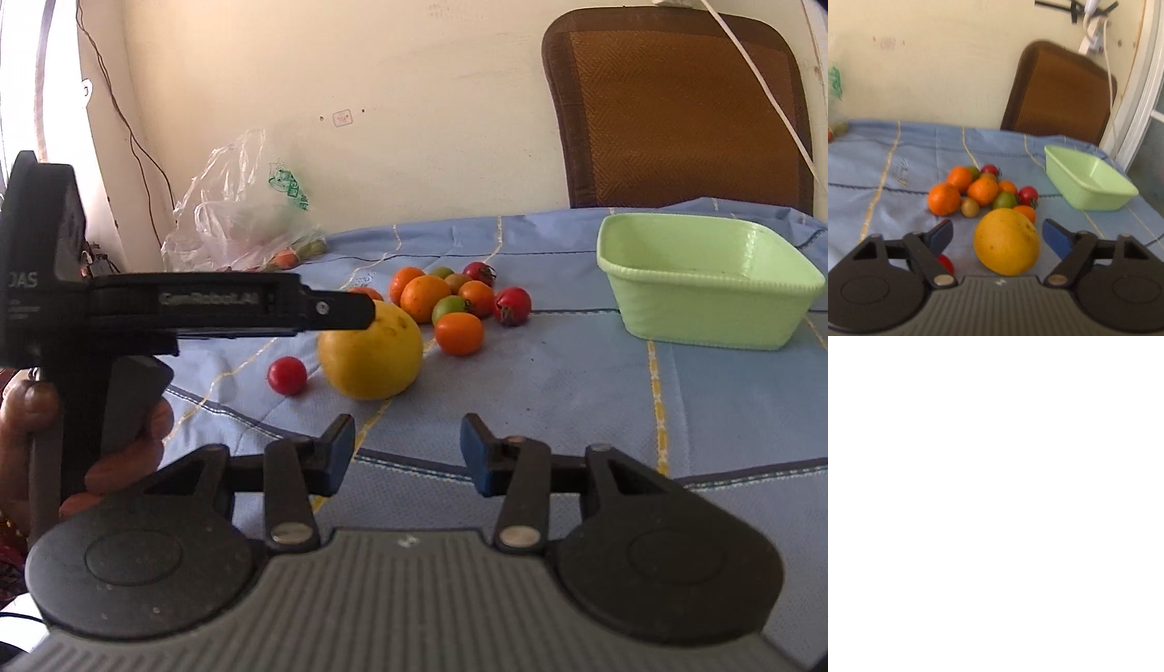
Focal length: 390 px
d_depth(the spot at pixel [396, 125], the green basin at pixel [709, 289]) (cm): 33.8
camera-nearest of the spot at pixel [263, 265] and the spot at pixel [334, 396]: spot at pixel [334, 396]
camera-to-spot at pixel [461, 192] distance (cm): 52.6
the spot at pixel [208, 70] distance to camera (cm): 55.5
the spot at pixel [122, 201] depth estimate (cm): 68.5
